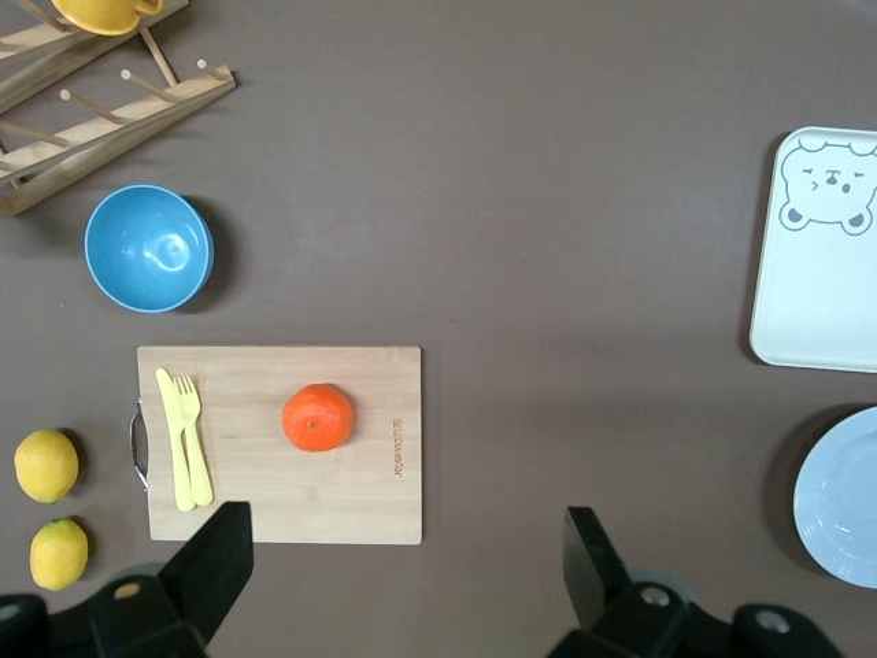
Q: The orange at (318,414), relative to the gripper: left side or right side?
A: Left.
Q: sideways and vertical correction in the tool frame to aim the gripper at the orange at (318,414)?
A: Left 4.8 inches / down 2.3 inches.
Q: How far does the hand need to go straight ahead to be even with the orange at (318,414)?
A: 15.7 inches.
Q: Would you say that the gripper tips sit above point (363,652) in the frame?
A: Yes.
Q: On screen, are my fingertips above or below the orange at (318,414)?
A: Below.
